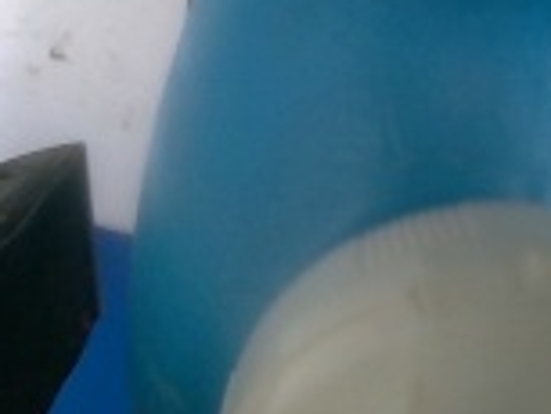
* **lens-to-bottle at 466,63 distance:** 8 centimetres
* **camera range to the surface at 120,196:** 37 centimetres
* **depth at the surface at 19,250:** 9 centimetres
